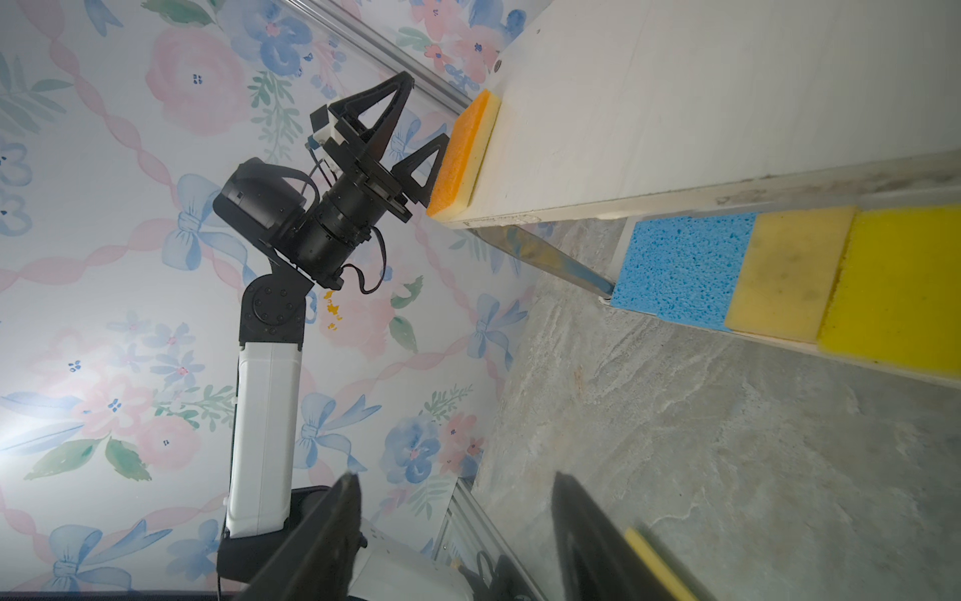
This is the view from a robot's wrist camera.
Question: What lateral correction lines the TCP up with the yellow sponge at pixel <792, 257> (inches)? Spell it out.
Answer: Twelve inches to the right.

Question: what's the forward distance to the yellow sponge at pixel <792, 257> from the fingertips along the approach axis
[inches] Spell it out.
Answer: Nine inches.

